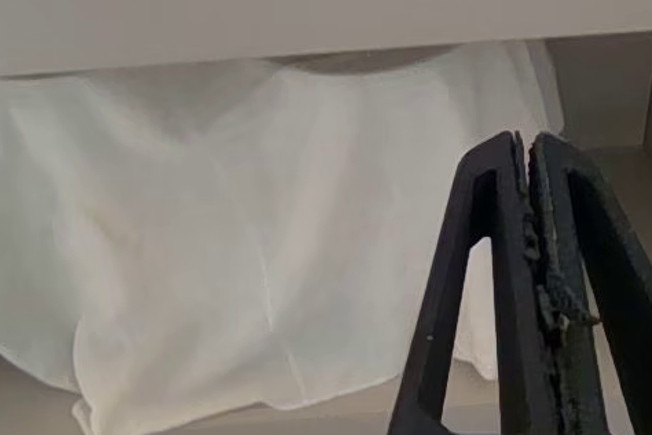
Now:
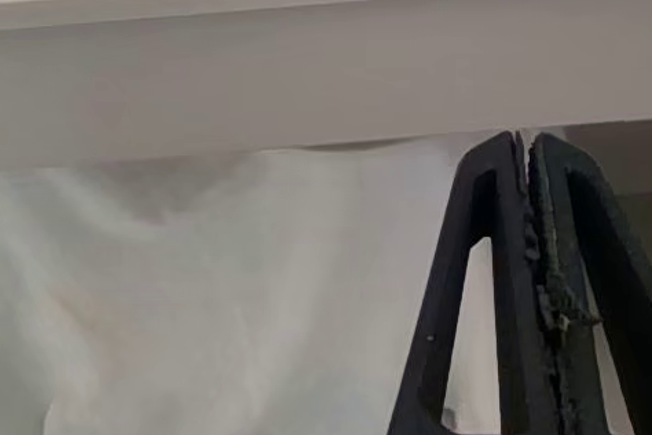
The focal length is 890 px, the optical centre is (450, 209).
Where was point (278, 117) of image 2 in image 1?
[297, 25]
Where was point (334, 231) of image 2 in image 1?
[343, 152]
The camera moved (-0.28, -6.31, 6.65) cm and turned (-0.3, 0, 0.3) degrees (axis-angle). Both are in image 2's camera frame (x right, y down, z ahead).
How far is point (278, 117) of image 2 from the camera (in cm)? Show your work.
Same point in image 1: (297, 25)
Lens distortion: small
Without the rotation = (297, 25) rotated by (0.3, 0, -0.3) degrees = (296, 21)
Shift in y = 21 - 117 = -96 px
Pixels from centre = 21 - 209 = -188 px
Depth = (focal length * move down - pixels from centre * move ahead) / shift = (890 * (-6.31) - (-188) * 6.65) / (-96) = (-5615.9 - (-1250.2)) / (-96) = -4365.7 / (-96) = 45.5 cm
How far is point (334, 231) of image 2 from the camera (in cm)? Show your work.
Same point in image 1: (343, 152)
Lens distortion: small
Without the rotation = (343, 152) rotated by (0.3, 0, -0.3) degrees = (343, 148)
Shift in y = 148 - 231 = -83 px
Pixels from centre = 148 - 209 = -61 px
Depth = (focal length * move down - pixels from centre * move ahead) / shift = (890 * (-6.31) - (-61) * 6.65) / (-83) = (-5615.9 - (-405.65)) / (-83) = -5210.25 / (-83) = 62.8 cm
